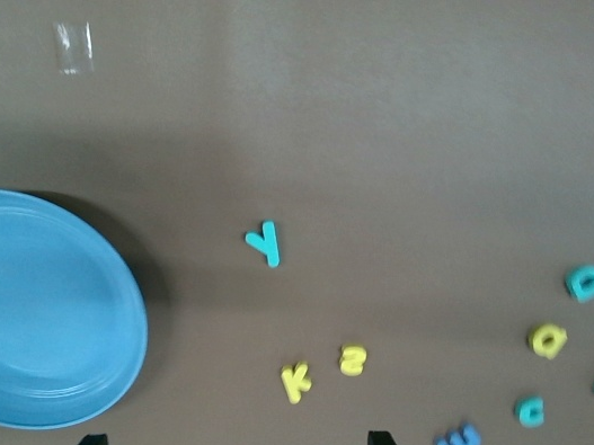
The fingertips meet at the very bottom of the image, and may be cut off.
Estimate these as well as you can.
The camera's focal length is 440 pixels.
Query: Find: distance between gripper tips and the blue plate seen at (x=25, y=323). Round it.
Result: 26 cm
